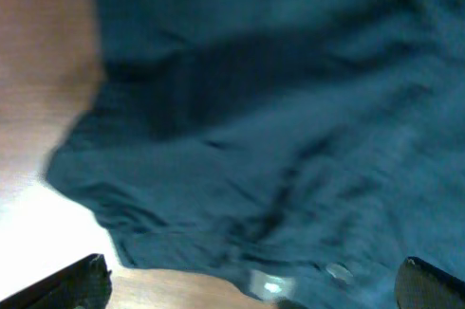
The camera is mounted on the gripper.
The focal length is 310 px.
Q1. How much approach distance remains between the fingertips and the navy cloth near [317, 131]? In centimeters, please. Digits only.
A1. 17.0

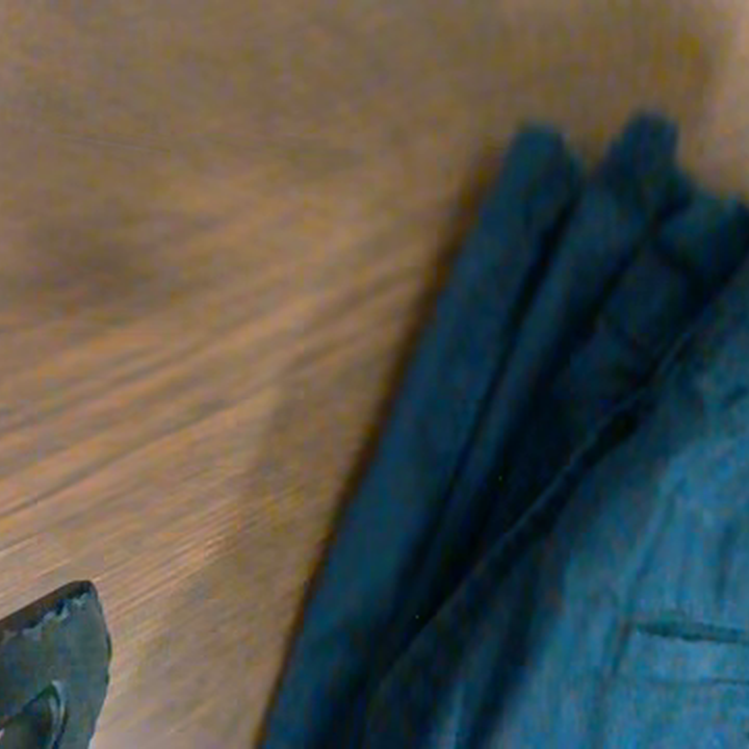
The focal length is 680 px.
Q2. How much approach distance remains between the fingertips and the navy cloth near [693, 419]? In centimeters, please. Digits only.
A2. 8.6

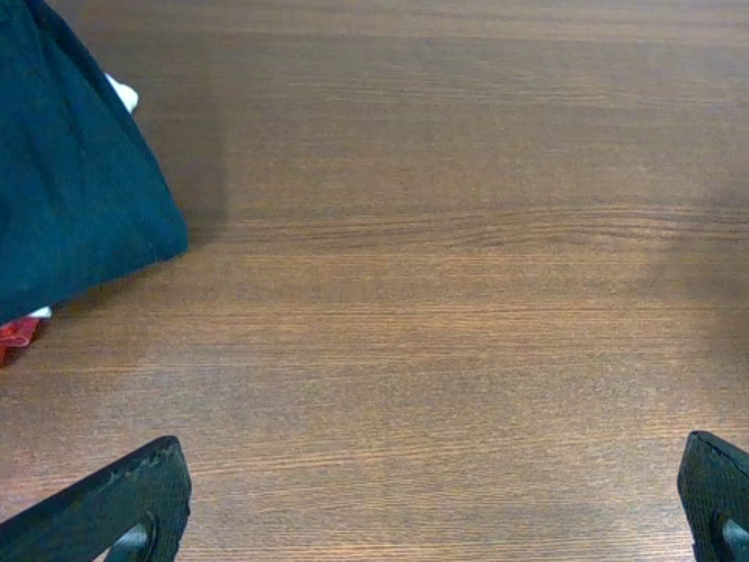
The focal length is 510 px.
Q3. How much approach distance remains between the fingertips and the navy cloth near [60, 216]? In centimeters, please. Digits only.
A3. 24.0

